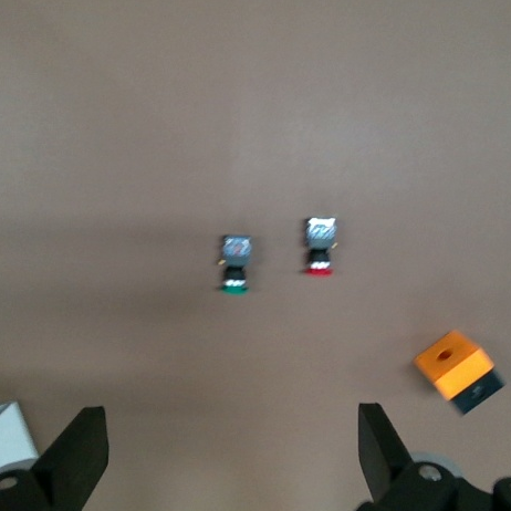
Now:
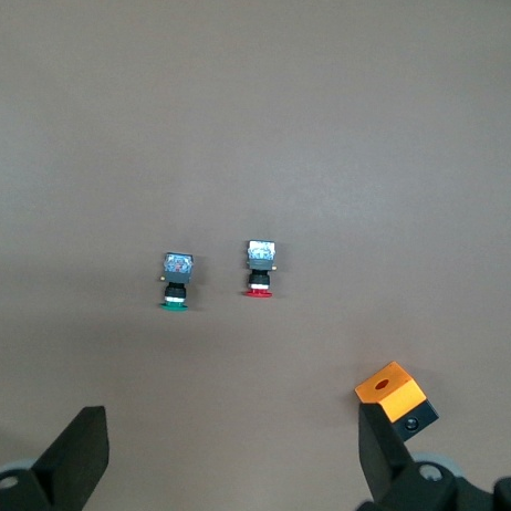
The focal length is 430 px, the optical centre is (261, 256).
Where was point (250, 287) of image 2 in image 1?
[310, 265]
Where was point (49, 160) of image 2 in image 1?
[95, 147]
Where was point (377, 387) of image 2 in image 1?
[439, 358]
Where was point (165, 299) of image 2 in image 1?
[225, 282]
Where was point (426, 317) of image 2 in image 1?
[486, 286]
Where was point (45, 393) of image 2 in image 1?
[111, 380]
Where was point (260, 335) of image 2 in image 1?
[320, 312]
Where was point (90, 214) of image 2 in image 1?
[142, 200]
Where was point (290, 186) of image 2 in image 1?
[346, 159]
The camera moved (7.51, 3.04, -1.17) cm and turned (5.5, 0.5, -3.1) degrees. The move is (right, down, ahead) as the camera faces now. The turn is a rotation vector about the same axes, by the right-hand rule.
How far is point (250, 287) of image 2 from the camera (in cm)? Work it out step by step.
Same point in image 1: (310, 265)
Lens distortion: small
With the camera's turn undone = (310, 265) rotated by (-5.5, -0.5, 3.1) degrees = (305, 309)
Shift in x = 305 − 250 = 55 px
Pixels from centre = 305 − 261 = 44 px
Depth = (focal length × move right − pixels from centre × move ahead) / shift = (430 × 7.51 − 44 × (-1.17)) / 55 = (3229.3 − (-51.48)) / 55 = 3280.78 / 55 = 59.7 cm
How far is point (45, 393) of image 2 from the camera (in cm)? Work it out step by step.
Same point in image 1: (111, 380)
Lens distortion: small
With the camera's turn undone = (111, 380) rotated by (-5.5, -0.5, 3.1) degrees = (94, 418)
Shift in x = 94 − 45 = 49 px
Pixels from centre = 94 − 261 = -167 px
Depth = (focal length × move right − pixels from centre × move ahead) / shift = (430 × 7.51 − (-167) × (-1.17)) / 49 = (3229.3 − 195.39) / 49 = 3033.91 / 49 = 61.9 cm
